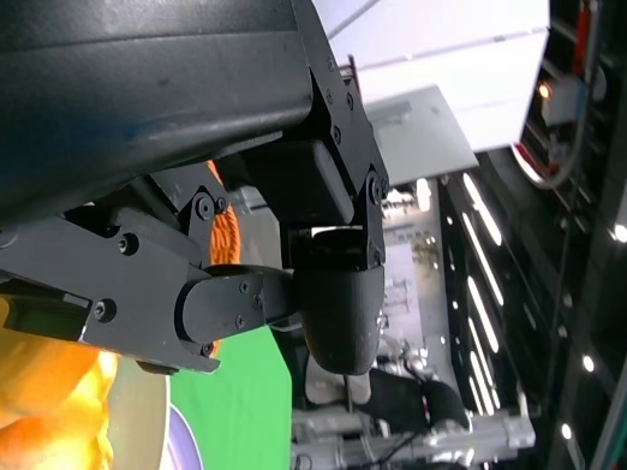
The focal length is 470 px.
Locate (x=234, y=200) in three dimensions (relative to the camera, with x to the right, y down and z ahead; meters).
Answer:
(-0.173, -0.077, 1.058)

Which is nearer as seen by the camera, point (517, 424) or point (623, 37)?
point (517, 424)

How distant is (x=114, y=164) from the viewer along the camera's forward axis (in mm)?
65

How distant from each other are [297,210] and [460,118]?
2.312 meters

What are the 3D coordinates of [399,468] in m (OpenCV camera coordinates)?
(0.457, 1.240, 2.471)

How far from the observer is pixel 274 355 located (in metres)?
0.848

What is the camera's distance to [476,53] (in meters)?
2.004

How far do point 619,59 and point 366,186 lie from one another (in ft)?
12.918

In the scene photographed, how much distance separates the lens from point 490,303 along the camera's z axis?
196.78 inches

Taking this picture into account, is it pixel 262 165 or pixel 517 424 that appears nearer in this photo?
pixel 262 165

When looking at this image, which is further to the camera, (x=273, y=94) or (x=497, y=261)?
(x=497, y=261)

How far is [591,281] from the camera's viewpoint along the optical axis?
3613 mm

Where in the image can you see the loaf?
(4, 427)

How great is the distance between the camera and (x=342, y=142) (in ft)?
0.401

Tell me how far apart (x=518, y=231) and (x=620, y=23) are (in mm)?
2136

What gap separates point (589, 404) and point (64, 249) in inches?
191.51

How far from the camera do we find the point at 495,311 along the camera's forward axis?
498.0cm

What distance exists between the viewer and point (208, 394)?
0.551 meters
